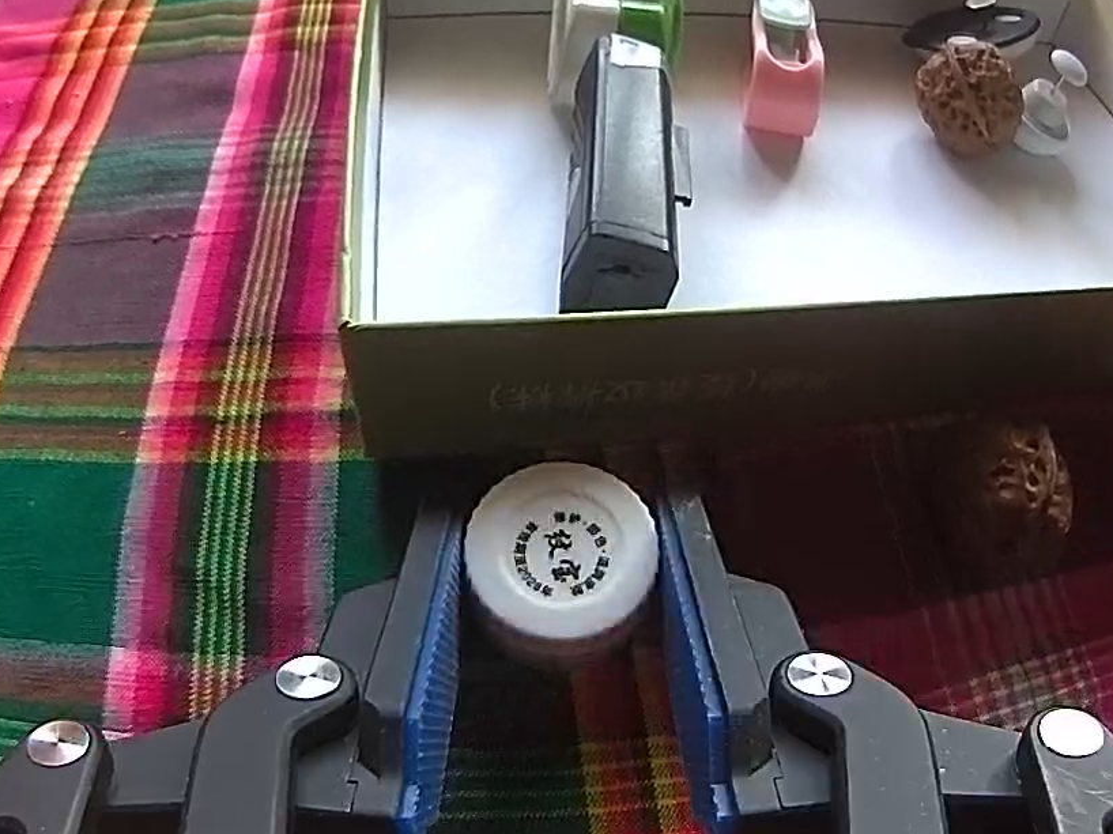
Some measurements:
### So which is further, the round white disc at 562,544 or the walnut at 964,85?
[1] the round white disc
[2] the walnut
[2] the walnut

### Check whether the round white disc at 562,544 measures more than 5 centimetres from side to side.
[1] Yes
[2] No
[2] No

